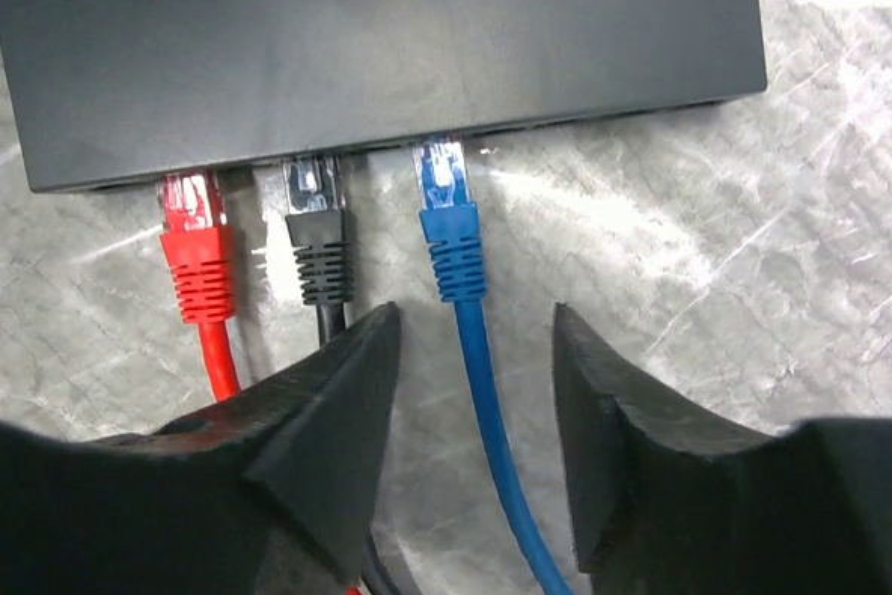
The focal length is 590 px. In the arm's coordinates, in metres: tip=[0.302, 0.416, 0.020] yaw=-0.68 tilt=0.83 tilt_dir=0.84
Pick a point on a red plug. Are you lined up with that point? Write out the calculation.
Red plug: pixel (199, 241)
Where the gripper would land if lowered vertically: (472, 320)
Offset right in the image ~ -0.061 m
Offset up in the image ~ 0.020 m
Image right, in the arm's axes = (cos(yaw), sin(yaw)) = (cos(-0.68), sin(-0.68)) = (0.778, -0.629)
Image up, in the arm's axes = (-sin(yaw), cos(yaw)) = (0.629, 0.778)
Move = offset right * image right + offset up * image up = -0.061 * (0.778, -0.629) + 0.020 * (0.629, 0.778) = (-0.035, 0.054) m
Target = tip + move = (0.302, 0.416) + (-0.035, 0.054) = (0.267, 0.470) m
Length of the move = sqrt((-0.035)**2 + 0.054**2) = 0.064 m
Lined up (within 0.02 m)? 0.064 >= 0.02, so no
